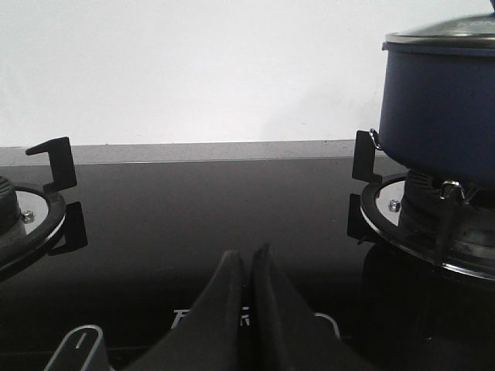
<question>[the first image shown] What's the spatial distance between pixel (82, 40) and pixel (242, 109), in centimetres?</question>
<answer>22.6 cm</answer>
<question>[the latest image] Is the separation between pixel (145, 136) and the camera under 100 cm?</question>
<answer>Yes</answer>
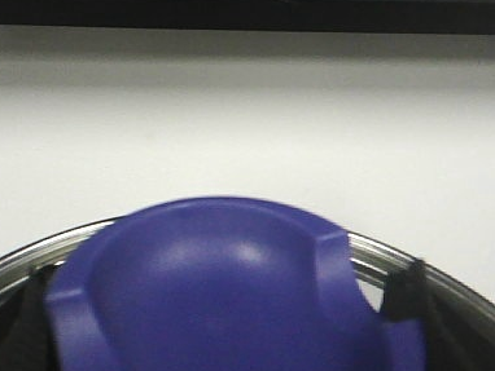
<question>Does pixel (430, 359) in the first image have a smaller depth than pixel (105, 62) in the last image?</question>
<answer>Yes</answer>
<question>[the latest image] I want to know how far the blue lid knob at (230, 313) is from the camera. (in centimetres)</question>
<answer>11.7 cm</answer>
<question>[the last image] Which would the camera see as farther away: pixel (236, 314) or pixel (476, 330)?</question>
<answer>Pixel (236, 314)</answer>
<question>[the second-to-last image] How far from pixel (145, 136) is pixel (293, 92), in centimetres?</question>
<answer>22.0 cm</answer>
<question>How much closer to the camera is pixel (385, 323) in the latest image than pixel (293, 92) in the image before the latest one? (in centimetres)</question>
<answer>42.8 cm</answer>
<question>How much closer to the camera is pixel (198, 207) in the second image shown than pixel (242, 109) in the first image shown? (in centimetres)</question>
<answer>41.8 cm</answer>
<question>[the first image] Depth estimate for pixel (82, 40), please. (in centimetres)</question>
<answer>49.7 cm</answer>
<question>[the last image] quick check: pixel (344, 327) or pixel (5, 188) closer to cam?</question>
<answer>Pixel (344, 327)</answer>
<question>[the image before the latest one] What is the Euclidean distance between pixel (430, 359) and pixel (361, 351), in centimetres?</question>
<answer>3.5 cm</answer>
